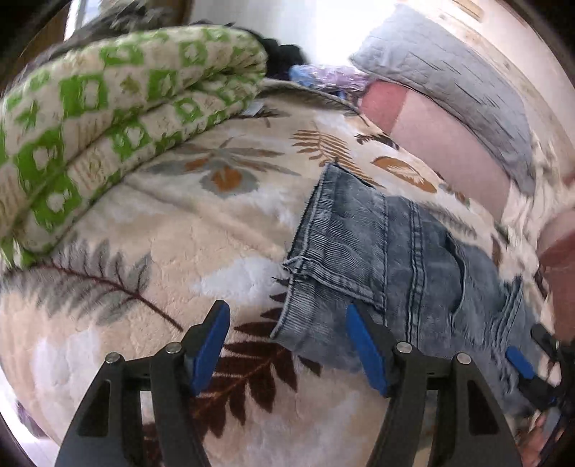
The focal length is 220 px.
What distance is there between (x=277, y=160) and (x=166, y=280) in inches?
7.58

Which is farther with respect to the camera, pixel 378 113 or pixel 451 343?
pixel 378 113

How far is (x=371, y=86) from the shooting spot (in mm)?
437

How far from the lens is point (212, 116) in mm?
254

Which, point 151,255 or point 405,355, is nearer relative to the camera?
point 405,355

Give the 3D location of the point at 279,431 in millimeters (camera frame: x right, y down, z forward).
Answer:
(-4, 105, 93)

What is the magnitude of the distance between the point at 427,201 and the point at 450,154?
0.252m

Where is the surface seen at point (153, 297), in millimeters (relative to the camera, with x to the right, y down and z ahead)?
(-83, 32, 117)

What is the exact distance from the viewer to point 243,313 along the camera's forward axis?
132mm

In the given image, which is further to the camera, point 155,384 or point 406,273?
point 406,273

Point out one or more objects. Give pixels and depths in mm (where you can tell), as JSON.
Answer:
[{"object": "leaf-print blanket", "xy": [162, 230], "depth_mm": 147}, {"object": "folded green-and-white quilt", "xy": [108, 119]}, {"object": "pink pillow", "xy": [442, 144], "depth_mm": 413}, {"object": "grey quilted pillow", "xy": [449, 83]}]

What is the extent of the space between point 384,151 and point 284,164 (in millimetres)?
293

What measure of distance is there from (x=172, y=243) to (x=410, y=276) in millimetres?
182

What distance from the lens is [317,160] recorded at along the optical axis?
28.4cm

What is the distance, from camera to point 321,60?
0.579 meters

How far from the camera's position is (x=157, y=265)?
0.428ft

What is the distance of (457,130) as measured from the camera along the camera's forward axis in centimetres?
38.2

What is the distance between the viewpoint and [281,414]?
3.94 inches
